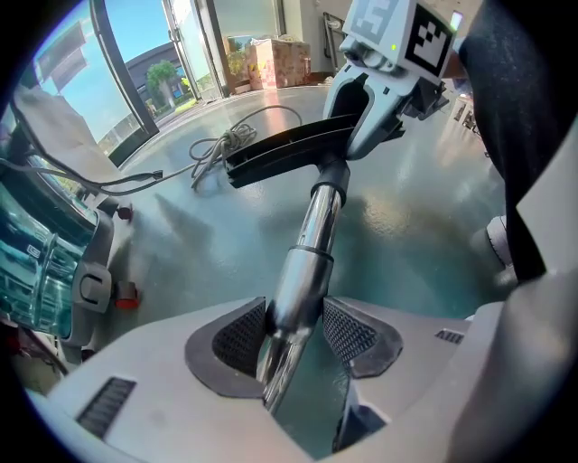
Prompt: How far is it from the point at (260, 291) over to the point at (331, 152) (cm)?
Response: 19.1 cm

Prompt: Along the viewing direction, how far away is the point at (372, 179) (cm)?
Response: 22.9 cm

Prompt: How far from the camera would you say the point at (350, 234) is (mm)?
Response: 179 mm

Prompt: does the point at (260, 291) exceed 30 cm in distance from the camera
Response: No

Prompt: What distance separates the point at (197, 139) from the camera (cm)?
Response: 42.9 cm

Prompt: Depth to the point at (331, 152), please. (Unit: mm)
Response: 154 mm

